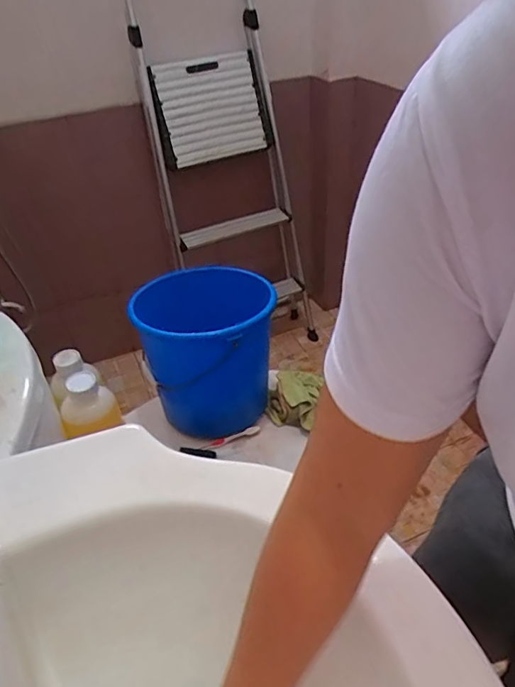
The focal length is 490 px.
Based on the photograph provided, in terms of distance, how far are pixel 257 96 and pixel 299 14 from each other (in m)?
0.237

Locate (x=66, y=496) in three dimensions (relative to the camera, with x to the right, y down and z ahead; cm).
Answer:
(-19.8, 15.8, 51.3)

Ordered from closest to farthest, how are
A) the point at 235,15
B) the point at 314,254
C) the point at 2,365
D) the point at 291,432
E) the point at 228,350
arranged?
1. the point at 2,365
2. the point at 228,350
3. the point at 291,432
4. the point at 235,15
5. the point at 314,254

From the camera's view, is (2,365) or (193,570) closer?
(193,570)

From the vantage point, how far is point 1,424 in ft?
2.081

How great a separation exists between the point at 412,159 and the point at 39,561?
0.463 meters

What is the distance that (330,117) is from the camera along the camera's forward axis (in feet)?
5.200

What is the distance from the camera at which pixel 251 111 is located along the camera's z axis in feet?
4.763

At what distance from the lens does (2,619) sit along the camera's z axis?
0.441m

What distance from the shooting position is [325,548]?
33.4cm

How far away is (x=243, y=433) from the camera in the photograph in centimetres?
95.7

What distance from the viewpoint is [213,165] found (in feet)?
4.763

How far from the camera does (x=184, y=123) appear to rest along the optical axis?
1360 millimetres

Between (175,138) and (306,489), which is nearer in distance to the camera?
(306,489)

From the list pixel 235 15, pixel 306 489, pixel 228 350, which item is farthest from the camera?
pixel 235 15

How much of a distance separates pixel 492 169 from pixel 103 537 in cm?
46.0

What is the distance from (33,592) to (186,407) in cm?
46.4

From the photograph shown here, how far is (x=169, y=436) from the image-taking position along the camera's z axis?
1064 millimetres

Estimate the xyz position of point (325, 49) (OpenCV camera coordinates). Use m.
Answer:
(0.200, -0.868, 1.459)

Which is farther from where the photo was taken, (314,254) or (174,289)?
(314,254)

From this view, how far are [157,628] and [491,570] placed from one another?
1.057 feet

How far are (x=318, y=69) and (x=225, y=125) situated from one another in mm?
336

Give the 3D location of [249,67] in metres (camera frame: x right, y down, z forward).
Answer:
(-0.023, -0.791, 1.420)
